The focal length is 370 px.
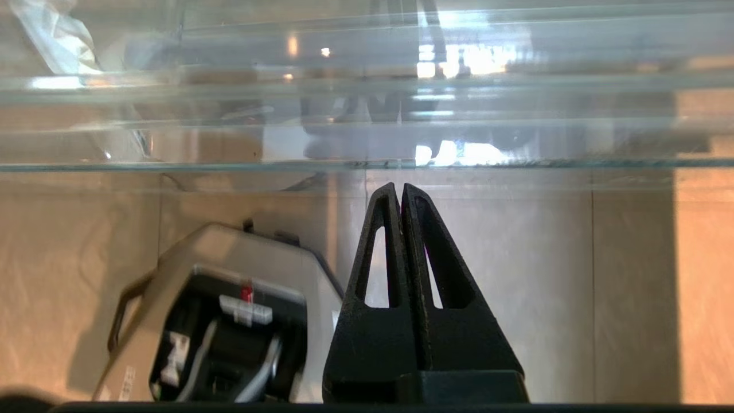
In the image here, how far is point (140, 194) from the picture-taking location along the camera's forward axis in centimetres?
107.0

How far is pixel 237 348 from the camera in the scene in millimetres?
744

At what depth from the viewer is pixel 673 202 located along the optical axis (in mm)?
959

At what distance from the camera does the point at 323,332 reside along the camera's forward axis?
31.28 inches

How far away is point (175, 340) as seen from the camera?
0.745 metres

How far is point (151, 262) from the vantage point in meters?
1.058

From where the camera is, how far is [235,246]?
31.46 inches
